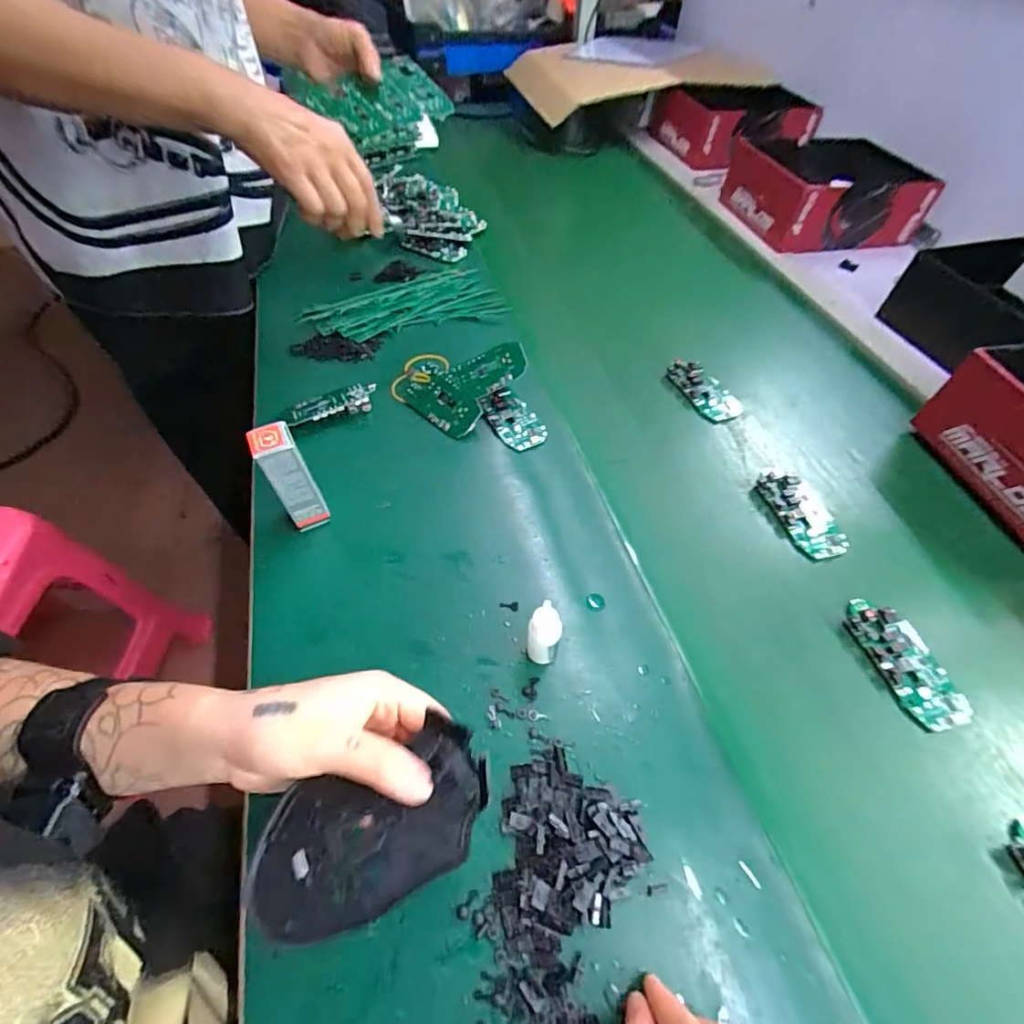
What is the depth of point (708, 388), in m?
0.548
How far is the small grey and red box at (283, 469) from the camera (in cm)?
40.0
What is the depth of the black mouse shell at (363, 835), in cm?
24.7
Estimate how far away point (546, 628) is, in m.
0.337
